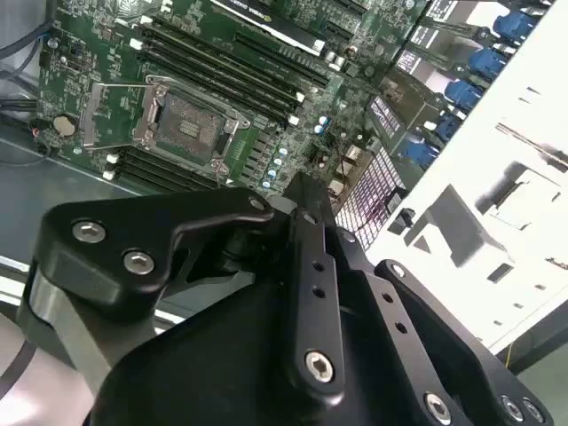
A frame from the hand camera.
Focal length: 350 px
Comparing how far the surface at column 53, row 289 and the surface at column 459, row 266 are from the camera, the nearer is the surface at column 53, row 289.
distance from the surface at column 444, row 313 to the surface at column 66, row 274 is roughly 0.098 m
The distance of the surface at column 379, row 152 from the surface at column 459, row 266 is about 0.116 m.
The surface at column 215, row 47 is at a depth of 0.305 m.
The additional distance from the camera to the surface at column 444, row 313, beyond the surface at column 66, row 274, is 0.036 m.
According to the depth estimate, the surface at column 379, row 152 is 0.311 m from the camera.
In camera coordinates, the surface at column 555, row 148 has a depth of 0.355 m.
